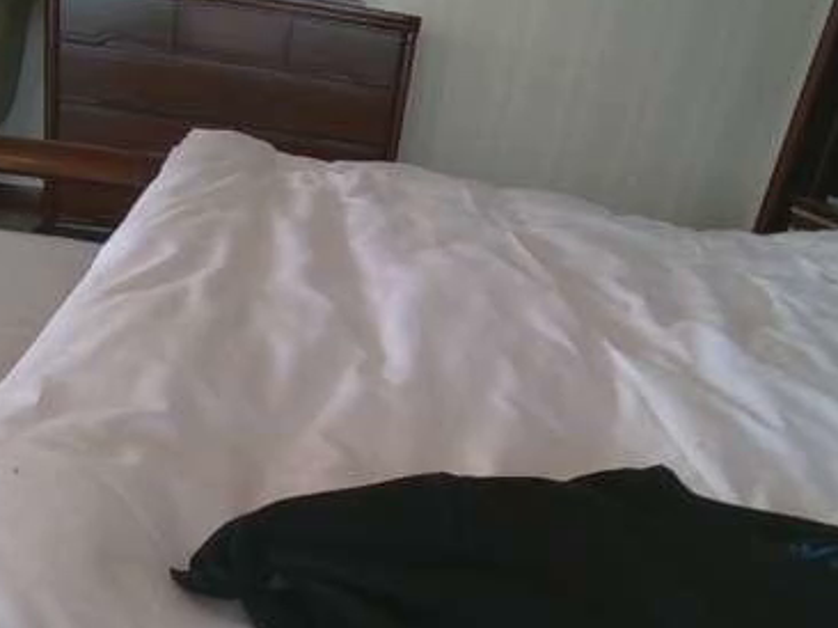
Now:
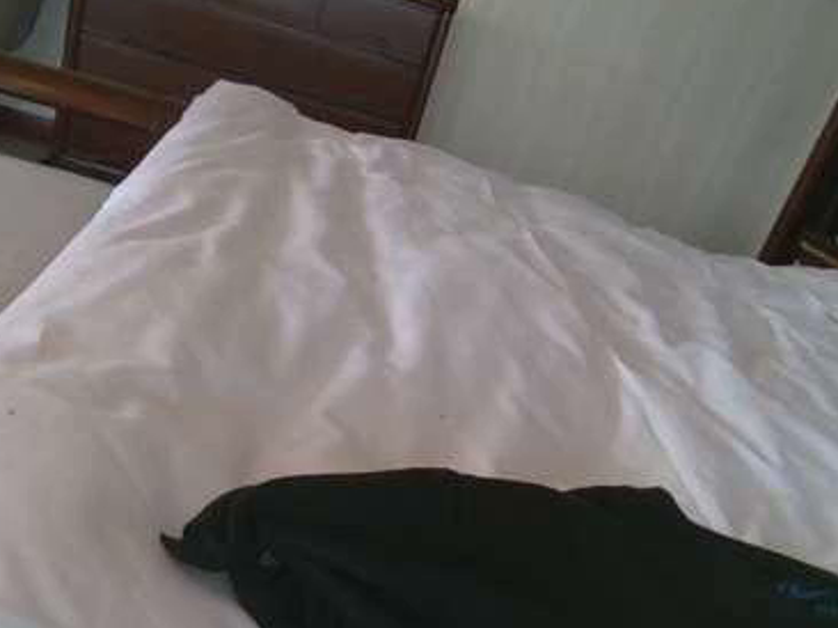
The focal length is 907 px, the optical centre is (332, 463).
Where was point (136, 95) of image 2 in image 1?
[117, 155]
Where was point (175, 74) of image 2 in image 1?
[153, 129]
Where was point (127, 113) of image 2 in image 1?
[109, 173]
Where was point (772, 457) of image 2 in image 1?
[775, 422]
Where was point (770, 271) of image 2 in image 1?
[761, 241]
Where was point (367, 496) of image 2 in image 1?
[367, 508]
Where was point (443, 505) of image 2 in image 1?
[443, 508]
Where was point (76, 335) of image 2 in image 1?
[74, 391]
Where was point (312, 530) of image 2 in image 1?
[316, 547]
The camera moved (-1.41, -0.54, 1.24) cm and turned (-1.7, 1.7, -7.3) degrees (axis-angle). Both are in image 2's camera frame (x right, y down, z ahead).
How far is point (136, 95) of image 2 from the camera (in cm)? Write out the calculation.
In image 1: (117, 155)
Lens distortion: small
With the camera's turn undone = (117, 155) rotated by (1.7, -1.7, 7.3) degrees = (129, 95)
Parallax in x = 129 - 136 = -7 px, too small to triangulate
Depth by eye ≈ 150.1 cm
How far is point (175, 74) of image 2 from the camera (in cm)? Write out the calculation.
In image 1: (153, 129)
Lens distortion: small
With the camera's turn undone = (153, 129) rotated by (1.7, -1.7, 7.3) degrees = (169, 74)
Parallax in x = 169 - 175 = -6 px, too small to triangulate
Depth by eye ≈ 279.0 cm
